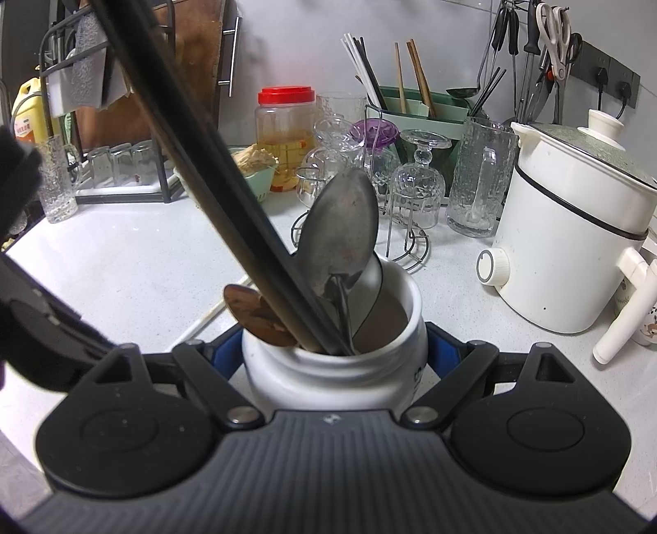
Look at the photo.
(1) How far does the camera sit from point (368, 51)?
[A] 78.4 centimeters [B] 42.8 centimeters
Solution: B
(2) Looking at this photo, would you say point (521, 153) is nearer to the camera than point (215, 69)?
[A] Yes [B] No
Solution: A
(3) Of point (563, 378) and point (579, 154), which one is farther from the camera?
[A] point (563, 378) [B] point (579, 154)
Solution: B
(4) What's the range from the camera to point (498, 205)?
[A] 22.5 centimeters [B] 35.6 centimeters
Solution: B
